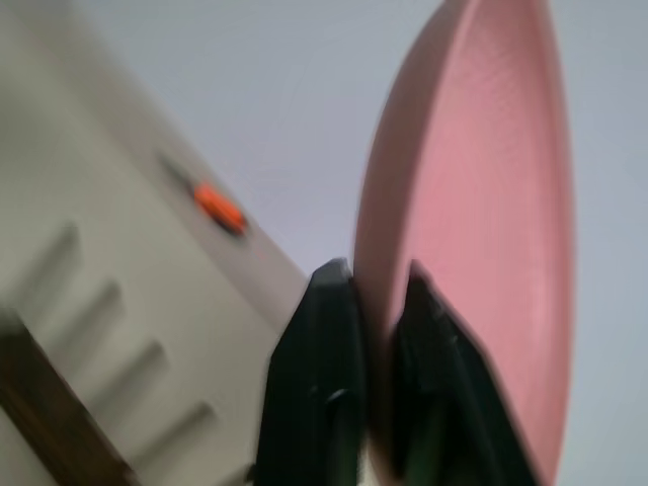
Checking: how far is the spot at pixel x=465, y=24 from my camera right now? around 7.8 centimeters
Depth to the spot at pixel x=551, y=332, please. around 21.1 centimeters
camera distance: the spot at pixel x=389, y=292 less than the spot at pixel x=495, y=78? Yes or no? yes
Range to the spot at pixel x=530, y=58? around 16.4 centimeters
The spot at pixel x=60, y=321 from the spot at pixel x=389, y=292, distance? around 27.0 centimeters
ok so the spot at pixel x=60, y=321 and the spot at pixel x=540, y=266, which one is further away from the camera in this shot the spot at pixel x=60, y=321
